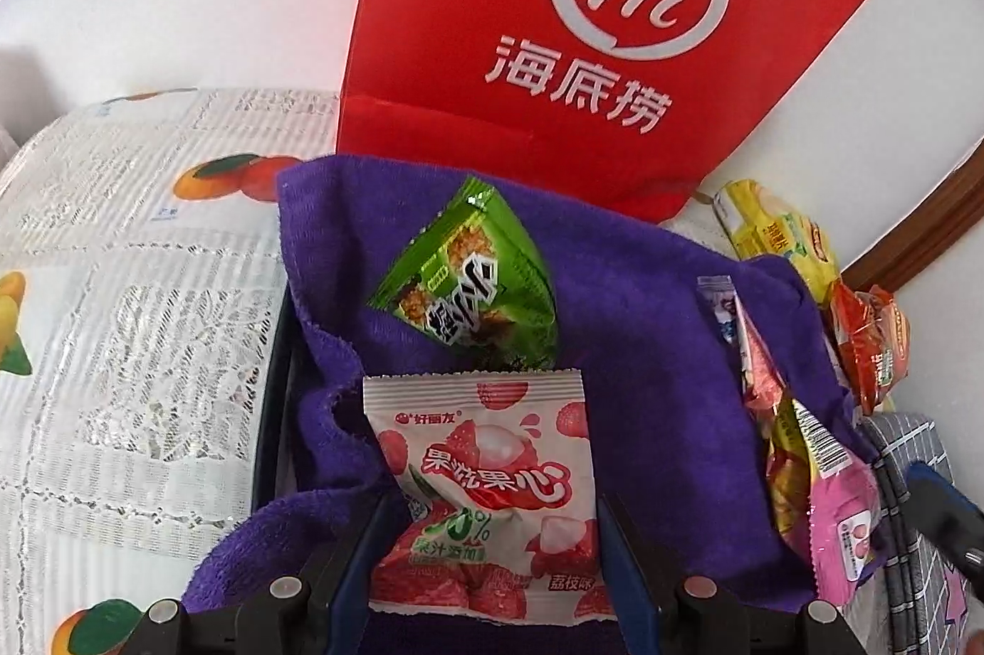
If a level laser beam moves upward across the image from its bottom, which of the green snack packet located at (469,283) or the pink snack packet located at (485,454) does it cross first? the pink snack packet
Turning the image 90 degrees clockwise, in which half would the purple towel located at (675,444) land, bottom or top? bottom
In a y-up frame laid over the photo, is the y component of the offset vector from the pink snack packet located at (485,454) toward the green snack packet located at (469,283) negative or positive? positive
